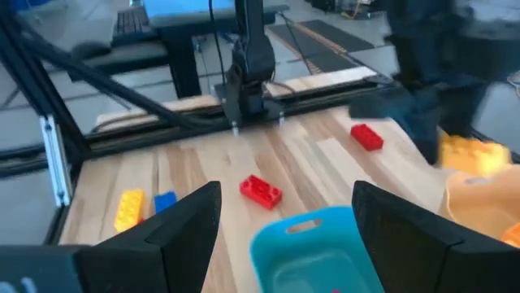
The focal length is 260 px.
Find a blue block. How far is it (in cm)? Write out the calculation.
Pixel: (165, 199)
Edge pixels: (154, 205), (175, 198)
Span in the image = √((175 - 154)² + (205 - 198)²) = 22 px
True span ≈ 3.2 cm
Depth = focal length · true span / span in the image = 260 · 3.2 / 22 = 37.8 cm
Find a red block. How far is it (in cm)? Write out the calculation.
Pixel: (257, 190)
Edge pixels: (243, 182), (278, 201)
Span in the image = √((278 - 243)² + (201 - 182)²) = 40 px
True span ≈ 6.6 cm
Depth = focal length · true span / span in the image = 260 · 6.6 / 40 = 42.9 cm
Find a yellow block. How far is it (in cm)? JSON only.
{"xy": [132, 198], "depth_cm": 40.9}
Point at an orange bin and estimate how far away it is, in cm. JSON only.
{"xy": [481, 203], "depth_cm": 38.1}
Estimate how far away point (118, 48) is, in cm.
82.0
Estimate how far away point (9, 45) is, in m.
0.370
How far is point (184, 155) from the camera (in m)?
0.519
